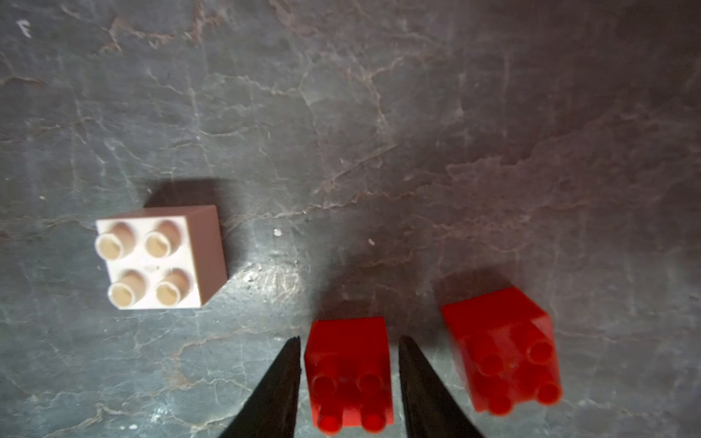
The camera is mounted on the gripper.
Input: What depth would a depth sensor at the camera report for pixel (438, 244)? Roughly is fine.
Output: I'd say 0.10 m.
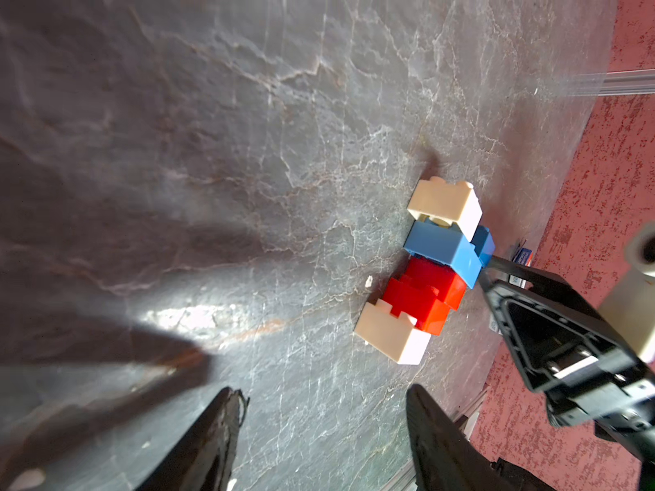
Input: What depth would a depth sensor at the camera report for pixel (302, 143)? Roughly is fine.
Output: I'd say 0.10 m.
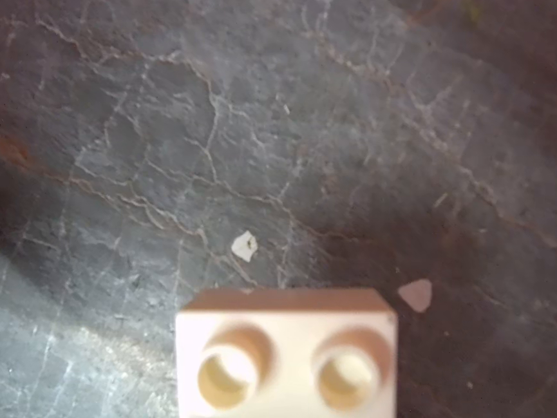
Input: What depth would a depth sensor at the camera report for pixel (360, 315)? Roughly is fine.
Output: I'd say 0.06 m.
